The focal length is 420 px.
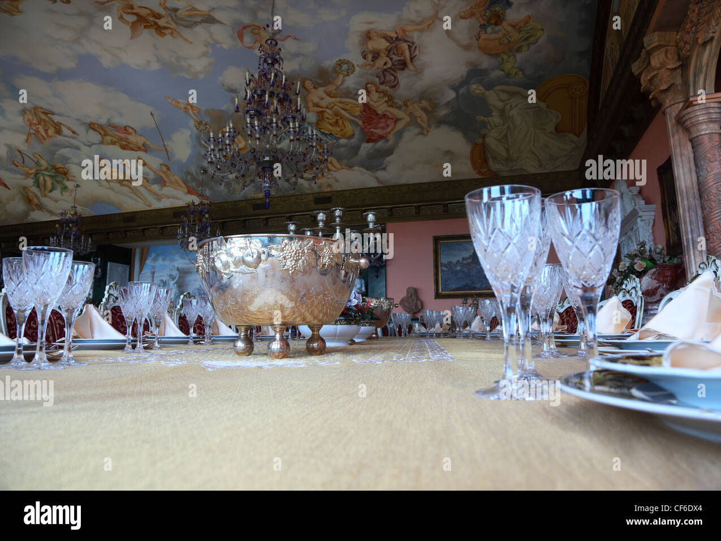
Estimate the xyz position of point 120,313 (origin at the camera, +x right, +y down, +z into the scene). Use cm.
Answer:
(-145, 26, 257)

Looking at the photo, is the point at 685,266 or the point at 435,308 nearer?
the point at 685,266

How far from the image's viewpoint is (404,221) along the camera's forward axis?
8.31 metres

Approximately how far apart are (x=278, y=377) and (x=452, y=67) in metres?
7.23

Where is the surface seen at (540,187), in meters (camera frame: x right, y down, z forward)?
(3.13, -1.45, 7.38)

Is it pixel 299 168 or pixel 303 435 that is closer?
pixel 303 435

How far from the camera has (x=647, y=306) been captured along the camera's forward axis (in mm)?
3679

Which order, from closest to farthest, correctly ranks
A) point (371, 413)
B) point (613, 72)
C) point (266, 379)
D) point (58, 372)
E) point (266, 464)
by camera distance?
1. point (266, 464)
2. point (371, 413)
3. point (266, 379)
4. point (58, 372)
5. point (613, 72)

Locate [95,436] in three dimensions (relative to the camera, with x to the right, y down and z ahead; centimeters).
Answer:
(-19, 12, 31)

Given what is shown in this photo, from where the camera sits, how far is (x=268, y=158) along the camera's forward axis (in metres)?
4.83

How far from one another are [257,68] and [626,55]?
551cm

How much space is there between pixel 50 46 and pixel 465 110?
6997 mm

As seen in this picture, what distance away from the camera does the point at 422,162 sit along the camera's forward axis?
801 cm

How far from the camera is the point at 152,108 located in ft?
26.7

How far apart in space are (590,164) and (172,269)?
914cm

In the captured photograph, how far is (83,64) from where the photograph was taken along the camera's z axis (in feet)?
24.2

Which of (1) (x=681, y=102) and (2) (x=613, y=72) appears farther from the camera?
(2) (x=613, y=72)

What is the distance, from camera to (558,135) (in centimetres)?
714

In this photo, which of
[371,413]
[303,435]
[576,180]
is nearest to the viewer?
[303,435]

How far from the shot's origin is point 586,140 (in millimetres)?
6986

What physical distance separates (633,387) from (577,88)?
764 cm

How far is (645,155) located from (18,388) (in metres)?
5.72

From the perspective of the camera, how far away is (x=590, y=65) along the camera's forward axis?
627 centimetres
